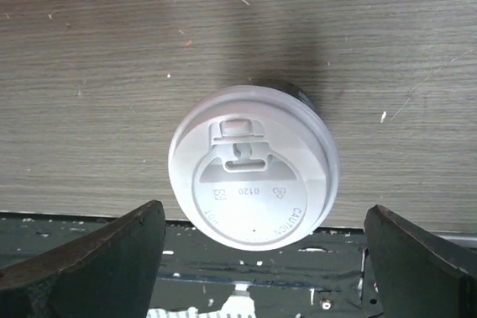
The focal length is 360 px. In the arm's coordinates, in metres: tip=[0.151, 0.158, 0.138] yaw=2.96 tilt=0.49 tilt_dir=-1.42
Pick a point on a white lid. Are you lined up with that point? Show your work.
White lid: pixel (253, 159)
Going straight down, the gripper lands at: (275, 182)
Offset right in the image ≈ -0.011 m
Offset up in the image ≈ 0.010 m
Image right, in the arm's axes = (cos(yaw), sin(yaw)) = (cos(2.96), sin(2.96)) = (-0.984, 0.181)
Image up, in the arm's axes = (-sin(yaw), cos(yaw)) = (-0.181, -0.984)
Move = offset right × image right + offset up × image up = -0.011 × (-0.984, 0.181) + 0.010 × (-0.181, -0.984) = (0.009, -0.012) m
Goal = tip + move = (0.151, 0.158) + (0.009, -0.012) = (0.160, 0.146) m
Length of the move = √(0.009² + (-0.012)²) = 0.015 m
Lined up (within 0.02 m)? 0.015 < 0.02, so yes
